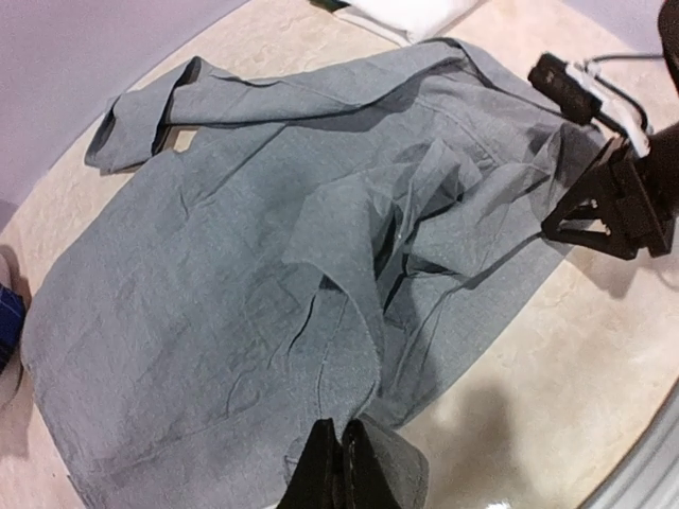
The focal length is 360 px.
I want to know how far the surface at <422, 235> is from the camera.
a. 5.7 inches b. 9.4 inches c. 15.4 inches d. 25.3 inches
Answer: b
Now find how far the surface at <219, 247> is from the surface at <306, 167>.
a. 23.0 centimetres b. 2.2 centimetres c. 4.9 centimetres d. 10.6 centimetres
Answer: d
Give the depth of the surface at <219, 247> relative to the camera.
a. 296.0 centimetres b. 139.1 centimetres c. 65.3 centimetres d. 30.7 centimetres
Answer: d
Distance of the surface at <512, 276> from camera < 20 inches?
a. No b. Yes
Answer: b
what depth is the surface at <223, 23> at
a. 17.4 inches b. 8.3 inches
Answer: a
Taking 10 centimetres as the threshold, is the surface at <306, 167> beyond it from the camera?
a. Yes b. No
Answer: a
